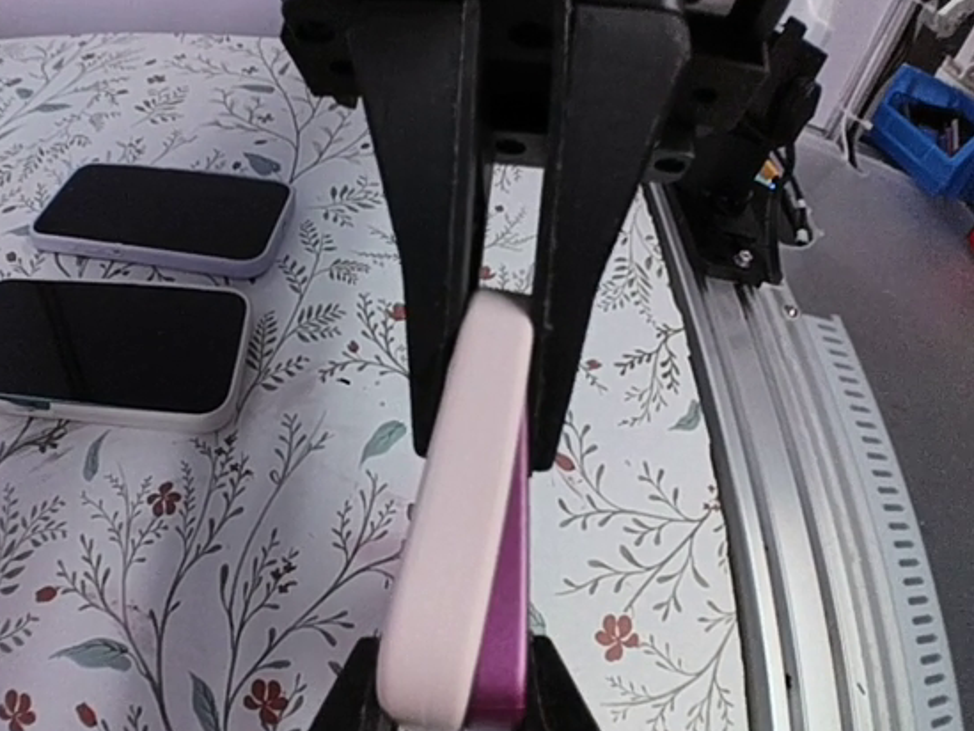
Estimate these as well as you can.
Tool tip moves 8.1 cm along its heading. Still short of the phone at pixel (146,355) afterwards? True or false?
=> True
I need to center on the floral cloth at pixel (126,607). Shift left or right?
=> Left
Distance of the floral cloth from the lens?
=> Roughly 18.7 cm
Which side of the fingers is the phone at pixel (146,355) on, and how far over?
=> 13.5 cm to the left
